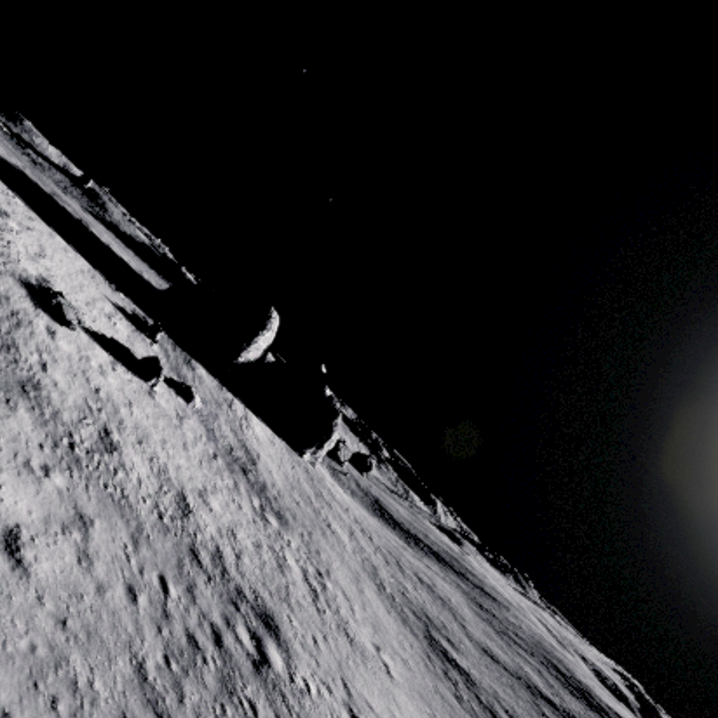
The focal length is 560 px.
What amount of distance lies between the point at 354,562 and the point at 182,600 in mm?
23192

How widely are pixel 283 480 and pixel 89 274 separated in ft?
57.0

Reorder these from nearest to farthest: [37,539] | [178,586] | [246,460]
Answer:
[37,539]
[178,586]
[246,460]

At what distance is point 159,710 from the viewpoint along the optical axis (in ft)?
33.6

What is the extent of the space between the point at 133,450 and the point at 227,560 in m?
5.25

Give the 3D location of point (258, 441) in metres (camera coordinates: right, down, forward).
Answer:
(-7.36, 6.32, 40.14)

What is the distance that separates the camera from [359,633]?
82.8 feet

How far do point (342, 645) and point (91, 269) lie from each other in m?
25.4

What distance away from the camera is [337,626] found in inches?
927

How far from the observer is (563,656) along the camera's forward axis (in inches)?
2932

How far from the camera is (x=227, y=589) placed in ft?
57.2

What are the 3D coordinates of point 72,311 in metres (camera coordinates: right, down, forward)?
(-11.90, -1.79, 23.39)

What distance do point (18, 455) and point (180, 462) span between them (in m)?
10.3

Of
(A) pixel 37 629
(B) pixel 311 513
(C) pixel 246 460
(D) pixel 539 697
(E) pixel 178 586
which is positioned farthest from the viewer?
(D) pixel 539 697

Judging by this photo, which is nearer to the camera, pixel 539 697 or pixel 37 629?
pixel 37 629

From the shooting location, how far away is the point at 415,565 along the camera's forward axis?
186ft

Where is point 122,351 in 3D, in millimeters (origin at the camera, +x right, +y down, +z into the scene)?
(-11622, -167, 27485)

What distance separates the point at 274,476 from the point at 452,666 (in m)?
16.7

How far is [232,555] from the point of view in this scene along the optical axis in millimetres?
20292

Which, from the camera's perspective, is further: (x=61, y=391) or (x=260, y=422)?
(x=260, y=422)

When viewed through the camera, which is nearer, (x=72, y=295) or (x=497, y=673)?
(x=72, y=295)

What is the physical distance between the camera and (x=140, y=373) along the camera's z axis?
2720 cm

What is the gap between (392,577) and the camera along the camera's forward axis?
136ft
